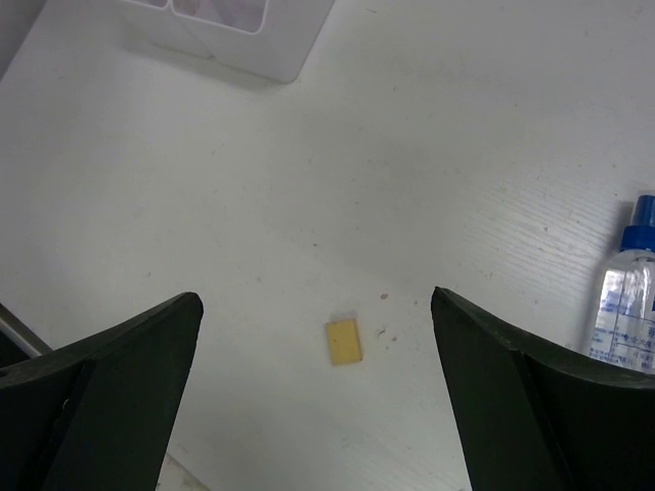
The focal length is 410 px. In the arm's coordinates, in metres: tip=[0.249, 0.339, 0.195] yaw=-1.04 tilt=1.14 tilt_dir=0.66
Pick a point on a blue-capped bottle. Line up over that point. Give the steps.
Blue-capped bottle: at (621, 326)
Spot straight below the gripper: (386, 325)
Gap right in the image ≈ 0.146 m
Gap up in the image ≈ -0.007 m
Image right, in the arm's axes = (cos(yaw), sin(yaw)) = (cos(-1.04), sin(-1.04)) = (0.506, -0.862)
Image up, in the arm's axes = (-sin(yaw), cos(yaw)) = (0.862, 0.506)
Move = gap right * image right + gap up * image up = 0.146 * (0.506, -0.862) + (-0.007) * (0.862, 0.506) = (0.068, -0.129) m
Target = tip + move = (0.249, 0.339) + (0.068, -0.129) = (0.317, 0.210) m
Distance to move = sqrt(0.068^2 + (-0.129)^2) = 0.146 m
Already lined up (within 0.02 m)? 0.146 >= 0.02, so no
